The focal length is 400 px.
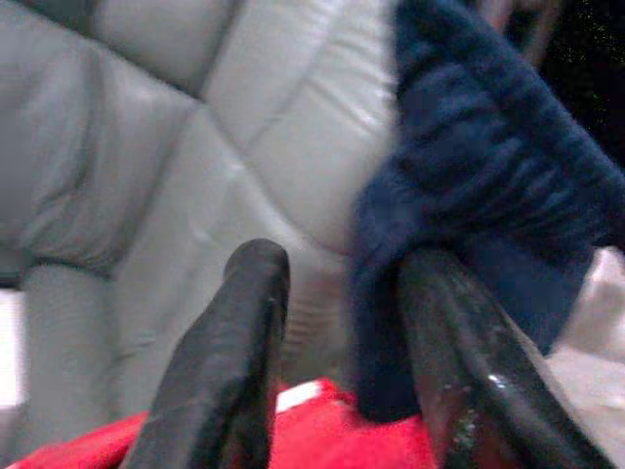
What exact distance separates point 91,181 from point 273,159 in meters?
0.461

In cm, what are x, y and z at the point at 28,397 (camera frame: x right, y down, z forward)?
(-52.1, 29.2, 71.4)

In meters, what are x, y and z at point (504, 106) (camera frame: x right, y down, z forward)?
(0.038, -0.026, 0.078)

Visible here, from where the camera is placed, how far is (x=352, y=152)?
45.6 centimetres

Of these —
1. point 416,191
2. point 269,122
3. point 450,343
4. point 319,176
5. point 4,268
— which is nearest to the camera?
point 450,343

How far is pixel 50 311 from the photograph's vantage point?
0.816m

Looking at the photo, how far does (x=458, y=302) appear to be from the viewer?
0.223ft

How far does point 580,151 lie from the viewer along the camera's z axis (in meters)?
0.082

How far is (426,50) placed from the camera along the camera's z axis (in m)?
0.078

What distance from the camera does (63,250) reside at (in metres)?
0.848

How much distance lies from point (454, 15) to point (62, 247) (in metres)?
0.961

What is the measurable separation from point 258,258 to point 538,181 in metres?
0.062

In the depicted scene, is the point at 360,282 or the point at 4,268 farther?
the point at 4,268

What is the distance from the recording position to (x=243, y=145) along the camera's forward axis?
625 millimetres

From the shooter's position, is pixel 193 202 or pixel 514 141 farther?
pixel 193 202

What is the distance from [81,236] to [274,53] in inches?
22.44

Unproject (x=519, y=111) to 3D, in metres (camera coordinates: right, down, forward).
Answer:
(0.041, -0.025, 0.079)

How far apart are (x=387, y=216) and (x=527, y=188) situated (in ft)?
0.099

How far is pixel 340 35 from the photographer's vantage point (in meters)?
0.488

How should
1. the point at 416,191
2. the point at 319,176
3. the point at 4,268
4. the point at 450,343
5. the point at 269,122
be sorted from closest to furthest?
the point at 450,343, the point at 416,191, the point at 319,176, the point at 269,122, the point at 4,268

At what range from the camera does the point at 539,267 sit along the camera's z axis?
10.4 centimetres

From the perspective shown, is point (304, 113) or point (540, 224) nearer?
point (540, 224)

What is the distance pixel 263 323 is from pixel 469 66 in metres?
0.062
